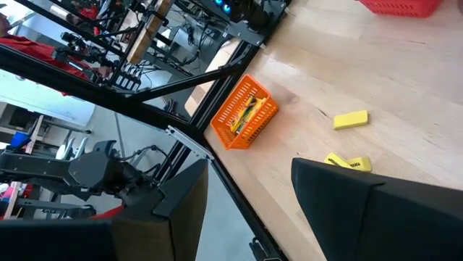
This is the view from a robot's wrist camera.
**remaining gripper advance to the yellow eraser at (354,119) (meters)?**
0.270 m

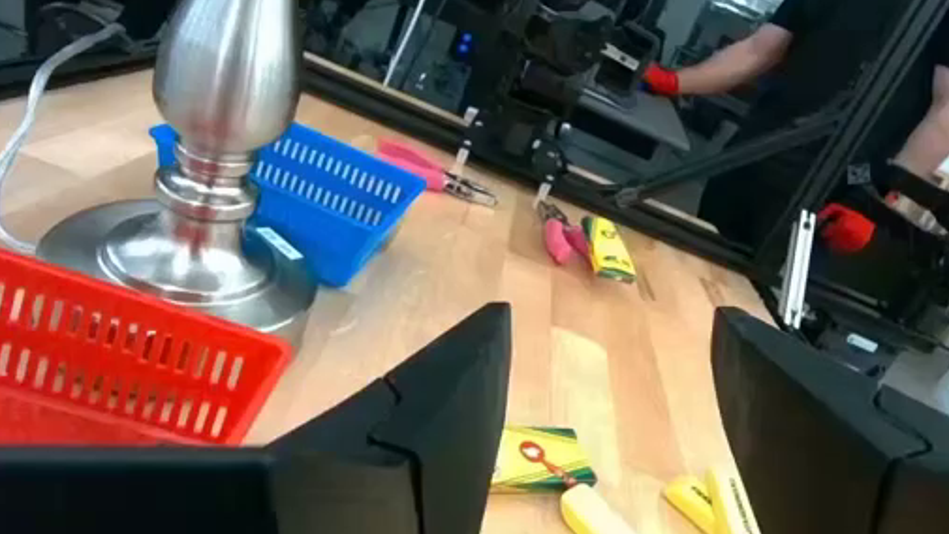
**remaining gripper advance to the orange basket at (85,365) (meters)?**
0.113 m

